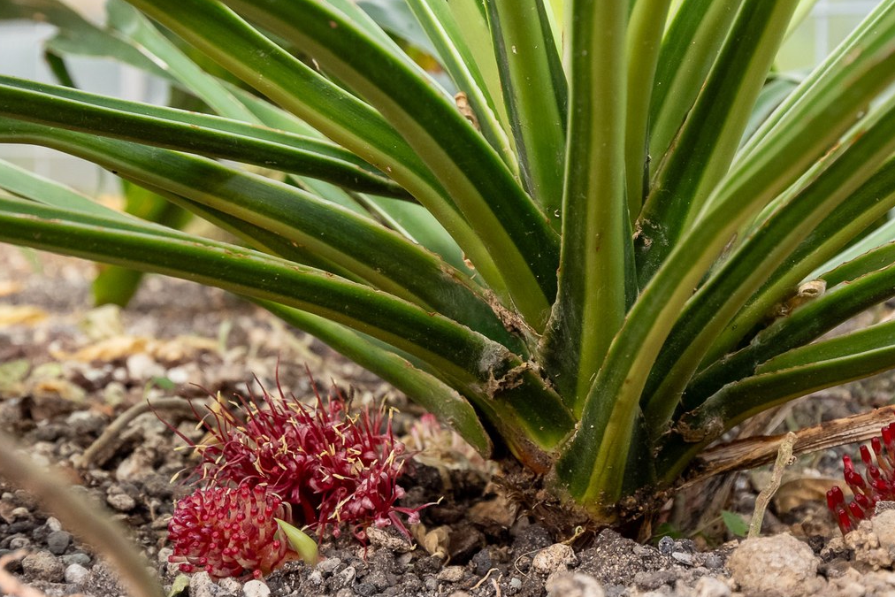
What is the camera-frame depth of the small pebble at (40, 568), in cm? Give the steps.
Edge pixels: (21, 566), (64, 566)
True span across the line of sight ≈ 2.4 cm
Span in pixels = 64 - 21 = 43 px
Focal length ≈ 920 px
Depth = focal length · true span / span in pixels = 920 · 2.4 / 43 = 51.3 cm
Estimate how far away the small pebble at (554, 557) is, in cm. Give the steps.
Edge pixels: (532, 568), (573, 549)
True span across the line of sight ≈ 2.3 cm
Span in pixels = √((573 - 532)² + (568 - 549)²) = 45 px
Depth = focal length · true span / span in pixels = 920 · 2.3 / 45 = 47.0 cm
